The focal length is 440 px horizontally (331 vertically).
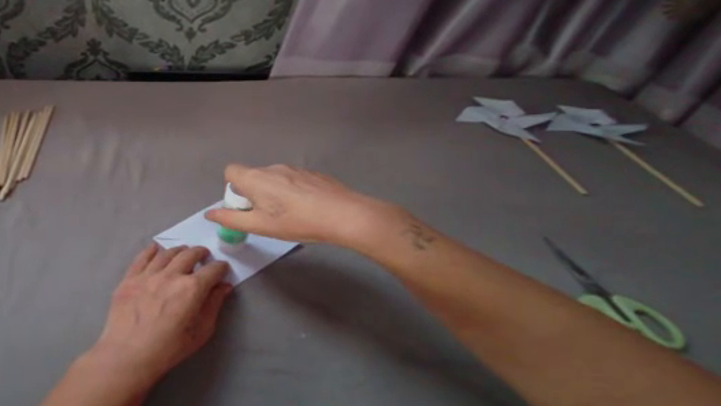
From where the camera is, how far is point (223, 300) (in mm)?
354

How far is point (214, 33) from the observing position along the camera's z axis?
2.384 feet

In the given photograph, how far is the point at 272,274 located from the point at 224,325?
8.2cm

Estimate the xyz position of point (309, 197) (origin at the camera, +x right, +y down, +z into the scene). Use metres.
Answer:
(-0.031, -0.004, 0.299)

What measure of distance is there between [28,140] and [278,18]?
1.722ft

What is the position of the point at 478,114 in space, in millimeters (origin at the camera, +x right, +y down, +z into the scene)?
(156, -172, 751)

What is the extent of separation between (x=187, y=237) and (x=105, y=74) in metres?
0.58

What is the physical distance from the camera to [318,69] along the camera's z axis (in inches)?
30.22

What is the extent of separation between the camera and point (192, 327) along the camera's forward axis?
0.29 metres

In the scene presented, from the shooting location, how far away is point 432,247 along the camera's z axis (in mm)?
290

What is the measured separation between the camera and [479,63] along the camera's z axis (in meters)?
0.88

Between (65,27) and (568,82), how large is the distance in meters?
0.91

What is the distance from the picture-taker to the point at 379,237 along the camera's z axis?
288 mm

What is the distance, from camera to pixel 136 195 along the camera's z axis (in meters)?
0.42

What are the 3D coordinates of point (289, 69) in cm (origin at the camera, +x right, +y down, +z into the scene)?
(-10.8, -30.1, 74.6)

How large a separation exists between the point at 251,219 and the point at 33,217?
23.6 cm

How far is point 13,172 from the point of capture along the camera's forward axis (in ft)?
1.26
